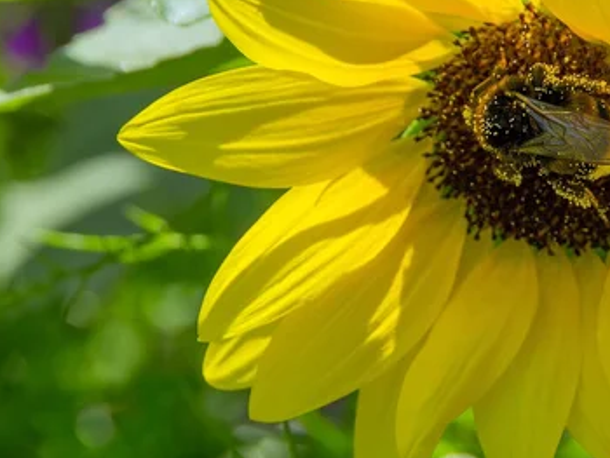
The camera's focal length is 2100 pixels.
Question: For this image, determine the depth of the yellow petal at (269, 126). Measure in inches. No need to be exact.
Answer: 9in.

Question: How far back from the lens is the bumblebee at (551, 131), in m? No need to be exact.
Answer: 0.23m.

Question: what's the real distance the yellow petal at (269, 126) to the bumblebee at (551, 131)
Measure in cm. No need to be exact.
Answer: 3cm.

